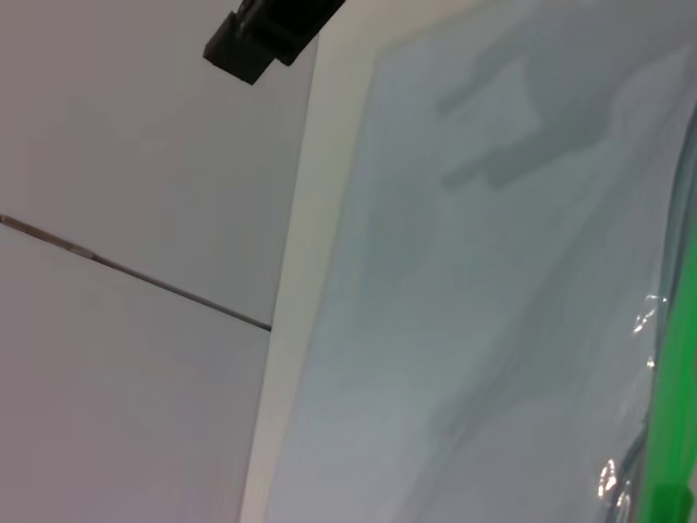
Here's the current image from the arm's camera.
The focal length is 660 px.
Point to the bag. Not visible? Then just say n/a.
(490, 274)
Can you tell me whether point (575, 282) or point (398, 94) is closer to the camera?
Point (575, 282)
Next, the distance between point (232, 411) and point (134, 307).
87 mm
